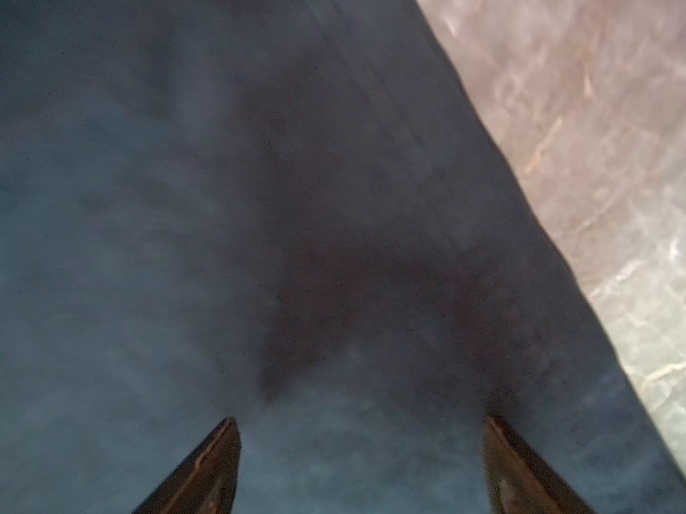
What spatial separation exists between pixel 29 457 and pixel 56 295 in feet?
0.203

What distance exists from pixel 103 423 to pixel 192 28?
13.8cm

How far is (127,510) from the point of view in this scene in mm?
123

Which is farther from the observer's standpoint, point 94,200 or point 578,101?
point 94,200

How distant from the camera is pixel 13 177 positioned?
0.401ft

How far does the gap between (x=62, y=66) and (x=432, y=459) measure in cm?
18.3

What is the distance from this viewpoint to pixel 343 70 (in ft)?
0.339

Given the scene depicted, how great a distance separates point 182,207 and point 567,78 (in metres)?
0.132

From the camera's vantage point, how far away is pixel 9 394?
0.127 m

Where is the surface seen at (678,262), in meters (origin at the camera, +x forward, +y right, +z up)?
(0.092, 0.103, -0.002)

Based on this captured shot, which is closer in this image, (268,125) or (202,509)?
(202,509)

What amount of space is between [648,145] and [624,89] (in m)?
0.018

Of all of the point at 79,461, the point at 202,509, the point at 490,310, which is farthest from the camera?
the point at 79,461

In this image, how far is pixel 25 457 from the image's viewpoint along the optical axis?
0.420ft

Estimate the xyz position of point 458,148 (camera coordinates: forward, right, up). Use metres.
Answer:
(0.100, 0.037, 0.032)

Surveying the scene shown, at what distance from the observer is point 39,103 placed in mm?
119

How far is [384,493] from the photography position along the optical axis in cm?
10.9

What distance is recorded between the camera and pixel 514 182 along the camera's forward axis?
98mm

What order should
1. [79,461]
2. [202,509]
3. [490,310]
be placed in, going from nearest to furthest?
[202,509] < [490,310] < [79,461]

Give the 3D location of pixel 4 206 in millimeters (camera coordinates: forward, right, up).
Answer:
(123, -126, 18)

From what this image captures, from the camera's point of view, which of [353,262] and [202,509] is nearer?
[202,509]

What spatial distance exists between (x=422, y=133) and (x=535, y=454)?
0.296ft

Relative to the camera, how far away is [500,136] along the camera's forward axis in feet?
0.320
